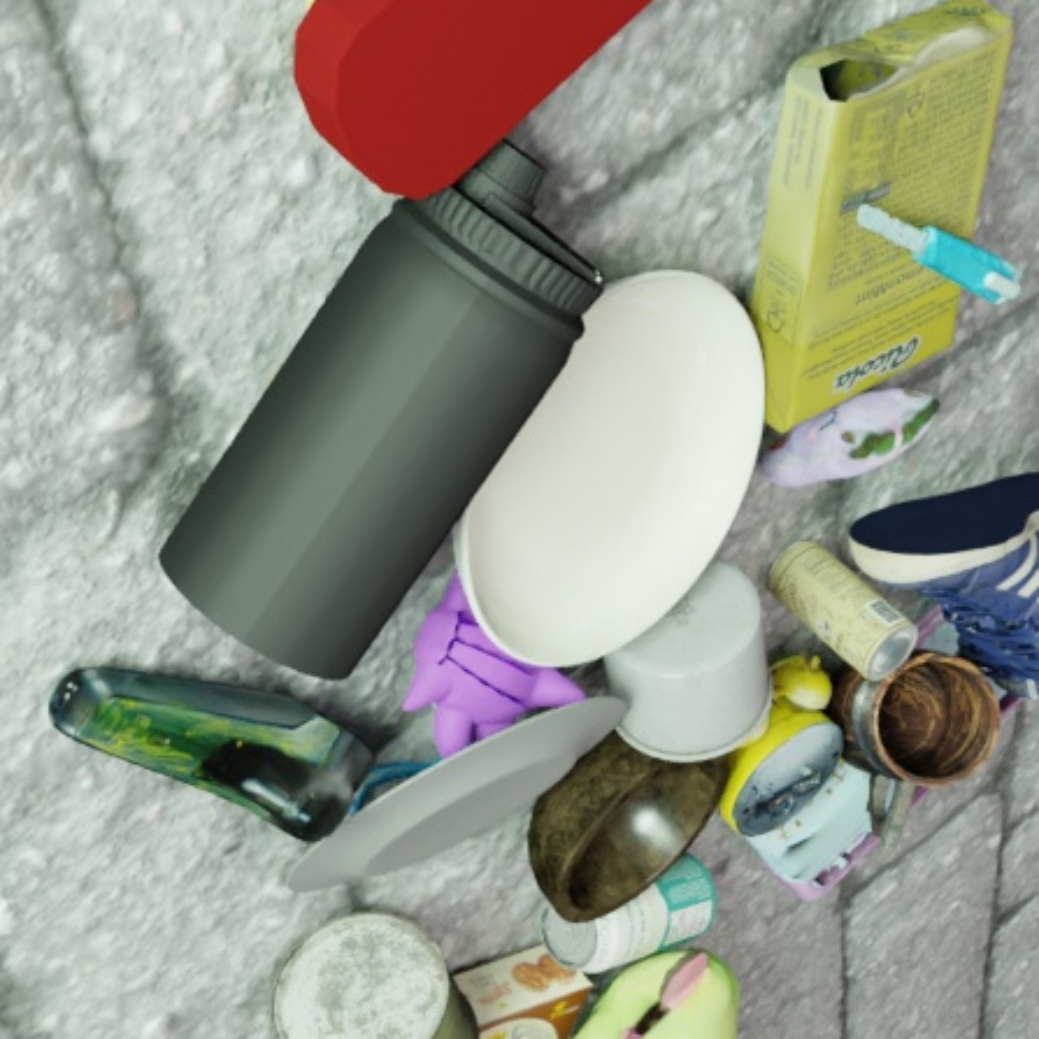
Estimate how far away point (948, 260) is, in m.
0.945
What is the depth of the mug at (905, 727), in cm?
121.6
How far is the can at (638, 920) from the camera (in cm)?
121.9
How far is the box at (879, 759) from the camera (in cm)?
132.2
